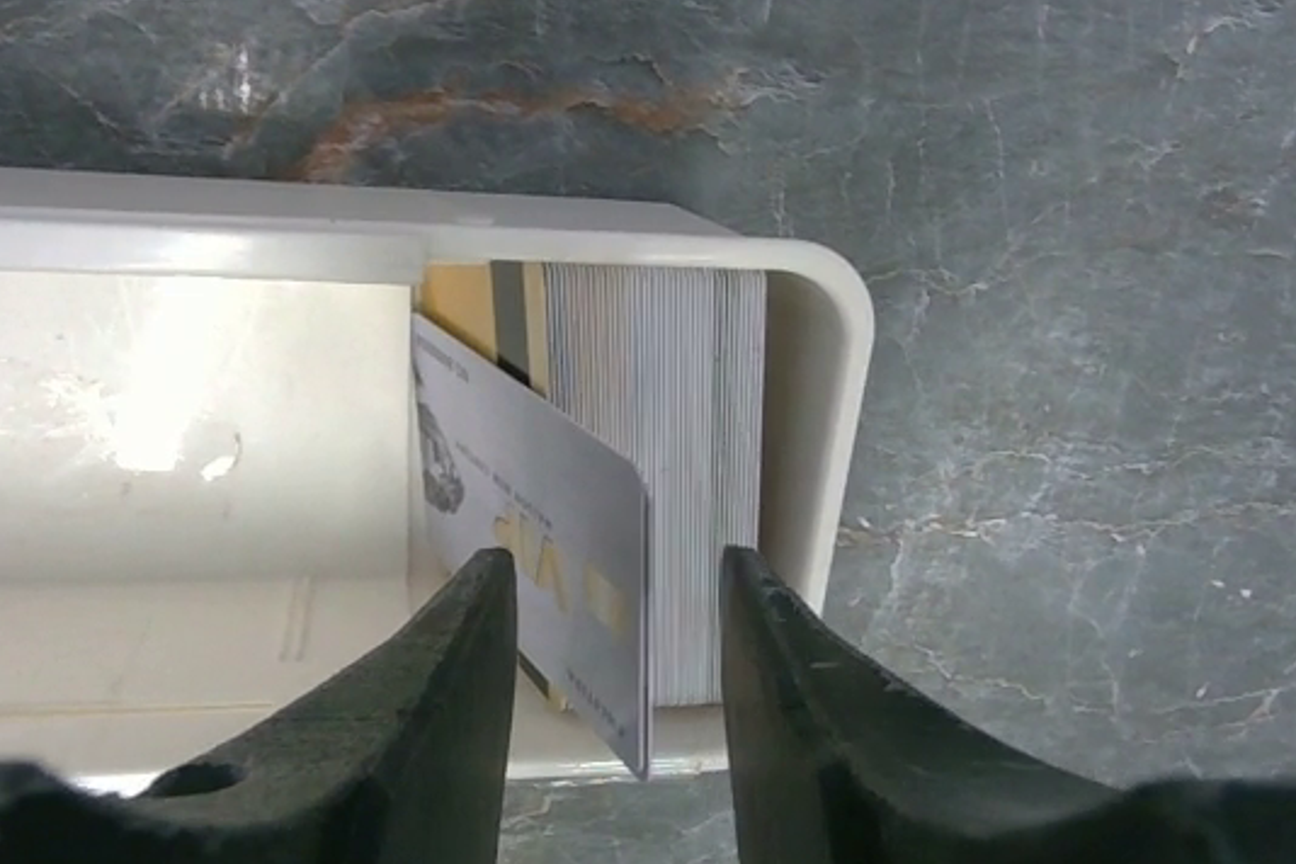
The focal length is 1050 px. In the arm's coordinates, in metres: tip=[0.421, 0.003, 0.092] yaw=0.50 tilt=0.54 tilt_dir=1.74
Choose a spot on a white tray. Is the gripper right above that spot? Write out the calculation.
White tray: at (1, 445)
Spot straight below the gripper: (614, 566)
Error right in the image ≈ -0.105 m
Error up in the image ≈ -0.002 m
Image right, in the arm's axes = (cos(yaw), sin(yaw)) = (cos(0.50), sin(0.50)) = (0.878, 0.479)
Image up, in the arm's axes = (-sin(yaw), cos(yaw)) = (-0.479, 0.878)
Move = error right * image right + error up * image up = -0.105 * (0.878, 0.479) + (-0.002) * (-0.479, 0.878) = (-0.091, -0.052) m
Goal = tip + move = (0.421, 0.003) + (-0.091, -0.052) = (0.330, -0.049) m
Distance to move = sqrt((-0.091)^2 + (-0.052)^2) = 0.105 m
Lined up (within 0.02 m)? 0.105 >= 0.02, so no
